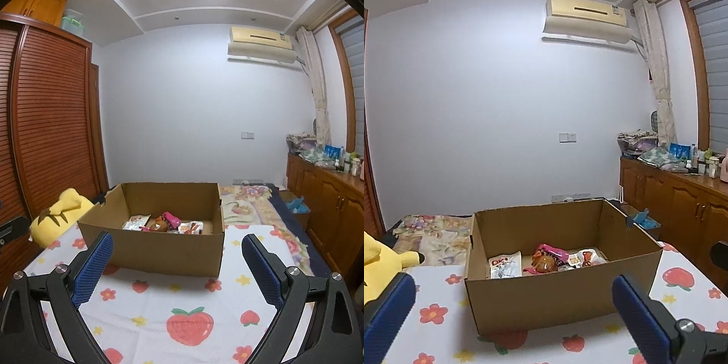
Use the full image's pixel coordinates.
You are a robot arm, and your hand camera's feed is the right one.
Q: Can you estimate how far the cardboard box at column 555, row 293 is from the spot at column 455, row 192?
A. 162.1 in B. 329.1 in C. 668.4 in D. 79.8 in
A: D
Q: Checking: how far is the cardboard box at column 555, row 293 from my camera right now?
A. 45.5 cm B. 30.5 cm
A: B
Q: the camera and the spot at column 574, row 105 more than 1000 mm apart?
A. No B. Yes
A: B
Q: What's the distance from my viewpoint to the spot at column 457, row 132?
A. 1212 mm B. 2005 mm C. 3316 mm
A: B
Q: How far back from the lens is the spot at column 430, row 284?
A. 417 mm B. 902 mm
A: A
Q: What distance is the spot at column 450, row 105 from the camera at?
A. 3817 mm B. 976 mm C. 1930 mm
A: C
